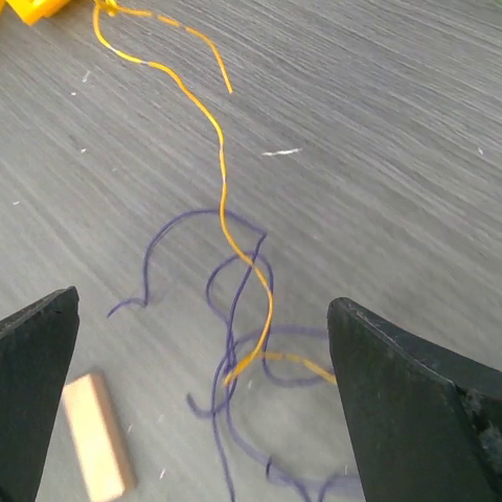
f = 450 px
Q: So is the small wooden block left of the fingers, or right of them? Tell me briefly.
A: Going by the photo, left.
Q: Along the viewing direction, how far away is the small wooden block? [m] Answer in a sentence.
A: It's about 0.281 m away.
